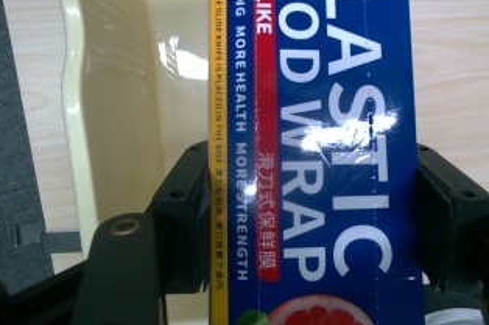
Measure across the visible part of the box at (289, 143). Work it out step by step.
Physical size ≈ 5.3 cm
Edge pixels: (210, 144), (414, 142)
Size in the image = sqrt((414 - 210)^2 + (144 - 142)^2) = 204 px
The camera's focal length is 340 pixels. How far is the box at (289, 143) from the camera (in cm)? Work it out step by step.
Depth = focal length * physical size / size in the image = 340 * 5.3 / 204 = 8.8 cm
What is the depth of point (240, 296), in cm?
8.0
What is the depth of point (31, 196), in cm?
97.5
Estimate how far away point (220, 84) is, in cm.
8.7
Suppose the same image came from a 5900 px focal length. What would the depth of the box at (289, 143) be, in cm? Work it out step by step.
Depth = focal length * physical size / size in the image = 5900 * 5.3 / 204 = 153.3 cm
